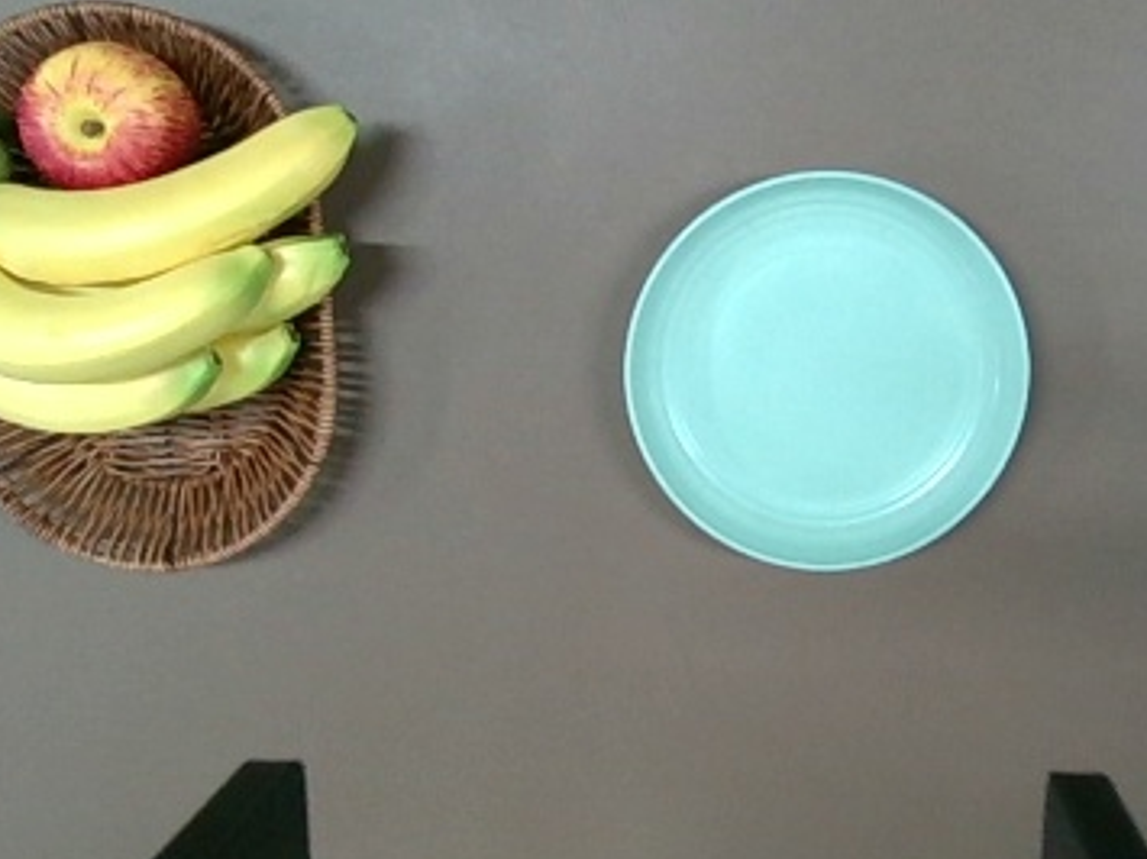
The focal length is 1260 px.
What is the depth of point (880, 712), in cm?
66.9
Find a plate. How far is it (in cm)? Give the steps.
Location: (825, 372)
Opposite edges: (625, 371), (1032, 371)
Apparent size = 1032 − 625 = 407 px
Physical size ≈ 20.1 cm
Distance = focal length × physical size ÷ apparent size = 1260 × 20.1 ÷ 407 = 62.2 cm
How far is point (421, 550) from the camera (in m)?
0.662
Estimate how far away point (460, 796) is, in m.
0.683
